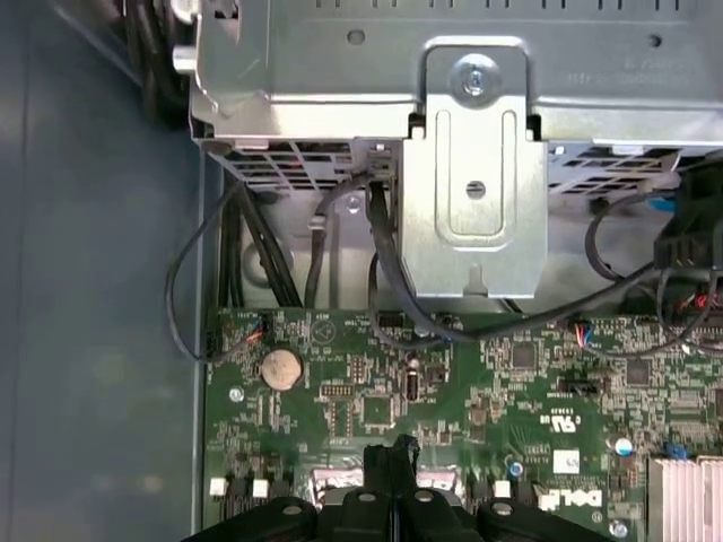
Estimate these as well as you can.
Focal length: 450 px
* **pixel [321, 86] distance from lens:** 151 millimeters.
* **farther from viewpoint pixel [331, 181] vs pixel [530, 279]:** Pixel [331, 181].
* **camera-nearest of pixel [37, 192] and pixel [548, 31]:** Pixel [37, 192].
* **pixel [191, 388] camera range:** 220 millimeters.
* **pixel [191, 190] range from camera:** 214 millimeters.
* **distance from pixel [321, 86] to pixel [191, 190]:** 96 millimeters.
